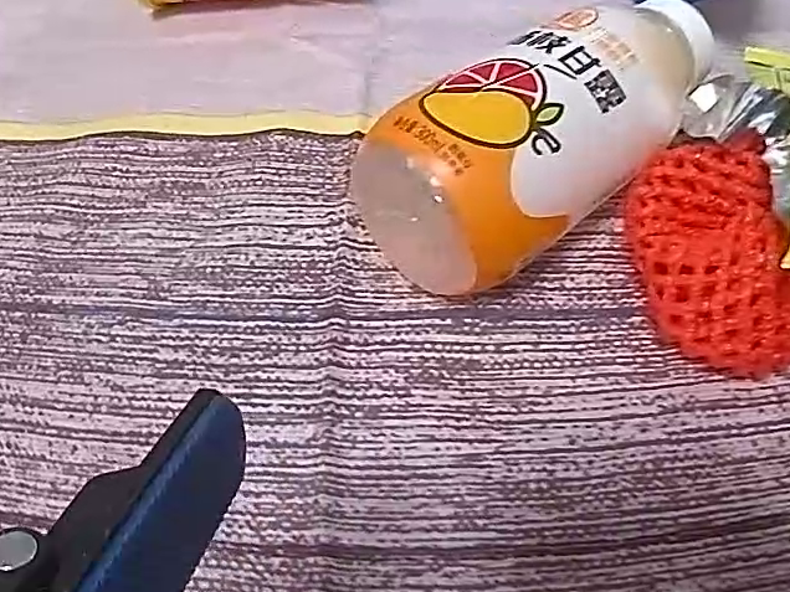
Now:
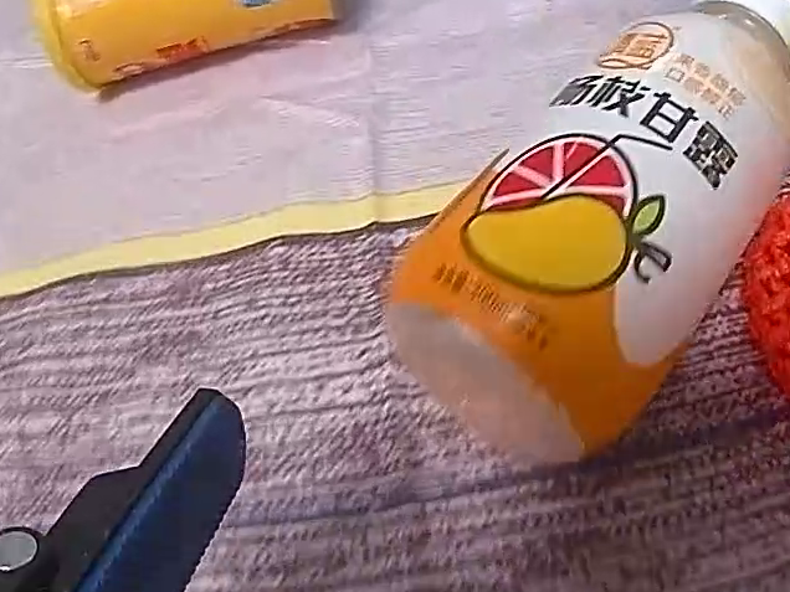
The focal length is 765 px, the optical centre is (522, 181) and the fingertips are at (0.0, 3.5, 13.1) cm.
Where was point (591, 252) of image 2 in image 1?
[503, 124]
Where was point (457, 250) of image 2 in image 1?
[413, 110]
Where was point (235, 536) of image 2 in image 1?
[198, 323]
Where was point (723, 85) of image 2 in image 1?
[625, 50]
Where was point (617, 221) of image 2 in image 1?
[526, 111]
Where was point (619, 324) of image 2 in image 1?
[514, 176]
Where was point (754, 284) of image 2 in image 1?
[631, 199]
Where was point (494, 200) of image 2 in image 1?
[447, 86]
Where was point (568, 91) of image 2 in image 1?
[515, 39]
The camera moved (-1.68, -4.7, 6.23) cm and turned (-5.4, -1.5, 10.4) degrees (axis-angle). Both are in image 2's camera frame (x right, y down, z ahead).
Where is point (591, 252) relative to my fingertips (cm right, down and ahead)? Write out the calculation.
Same point in image 1: (503, 124)
Lens distortion: small
With the camera's turn undone = (503, 124) rotated by (5.4, 1.5, -10.4) degrees = (506, 54)
Shift in y = 54 − 252 = -198 px
Pixels from centre = 54 − 181 = -127 px
Depth = (focal length × move down − pixels from centre × move ahead) / shift = (765 × (-4.7) − (-127) × 6.23) / (-198) = (-3595.5 − (-791.21)) / (-198) = -2804.29 / (-198) = 14.2 cm
Right of the camera = (x − centre x) × depth / focal length = (591 − 522) × 14.2 / 765 = 1.3 cm
Down from the camera = (y − centre y) × depth / focal length = (252 − 181) × 14.2 / 765 = 1.3 cm
Offset = (right, down, depth) − fingertips = (1.3, 1.3, 14.2) − (0.0, 3.5, 13.1) = (1.3, -2.2, 1.1) cm
Between the fingers? no
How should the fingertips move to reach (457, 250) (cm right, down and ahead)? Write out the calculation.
Same point in image 1: (413, 110)
Lens distortion: small
With the camera's turn undone = (413, 110) rotated by (5.4, 1.5, -10.4) degrees = (414, 57)
Shift in y = 57 − 250 = -193 px
Pixels from centre = 57 − 181 = -124 px
Depth = (focal length × move down − pixels from centre × move ahead) / shift = (765 × (-4.7) − (-124) × 6.23) / (-193) = (-3595.5 − (-772.52)) / (-193) = -2822.98 / (-193) = 14.6 cm
Right of the camera = (x − centre x) × depth / focal length = (457 − 522) × 14.6 / 765 = -1.2 cm
Down from the camera = (y − centre y) × depth / focal length = (250 − 181) × 14.6 / 765 = 1.3 cm
Offset = (right, down, depth) − fingertips = (-1.2, 1.3, 14.6) − (0.0, 3.5, 13.1) = (-1.2, -2.2, 1.5) cm
Between the fingers? no
